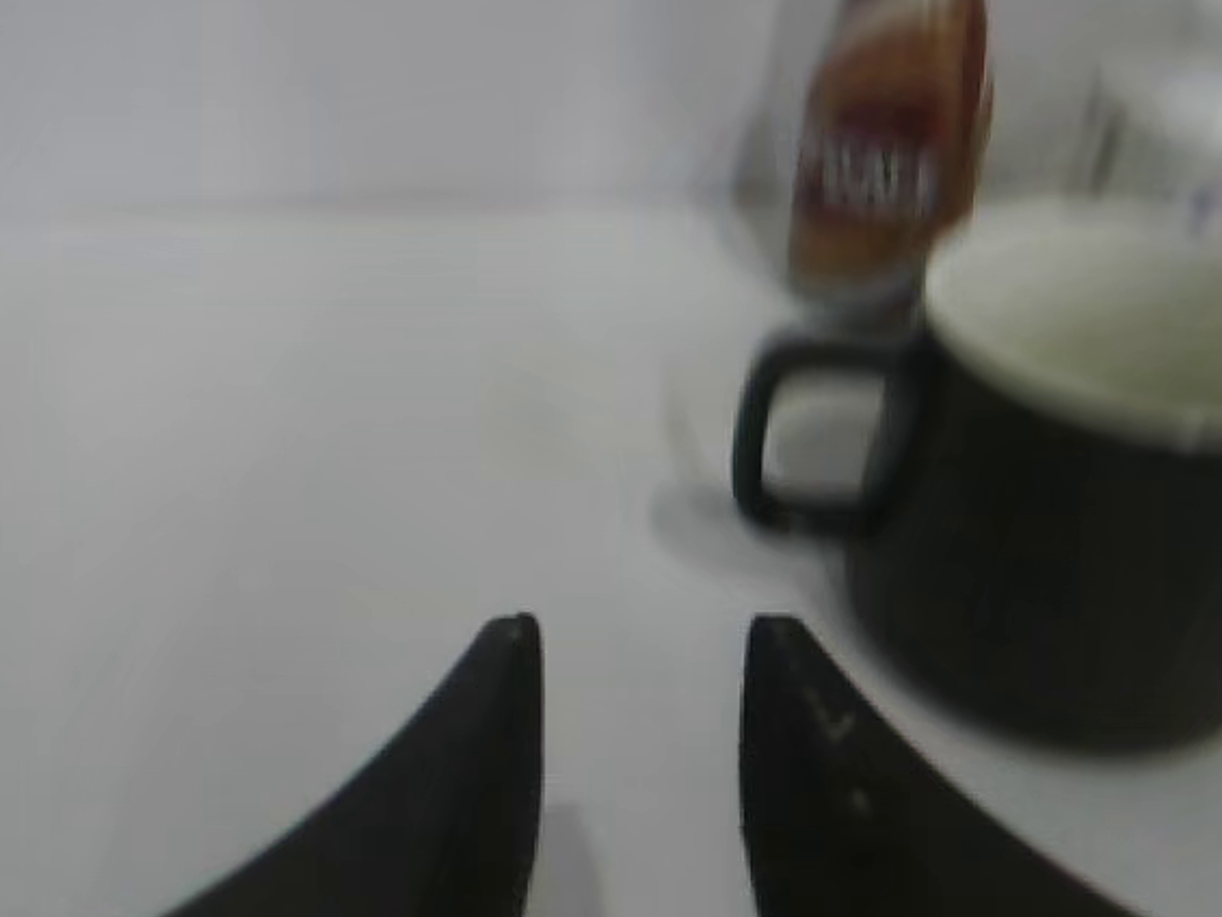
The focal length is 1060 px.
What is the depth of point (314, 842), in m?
0.07
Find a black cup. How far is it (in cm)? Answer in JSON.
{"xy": [1076, 526], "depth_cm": 17.5}
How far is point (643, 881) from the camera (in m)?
0.19
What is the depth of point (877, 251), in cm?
33.5
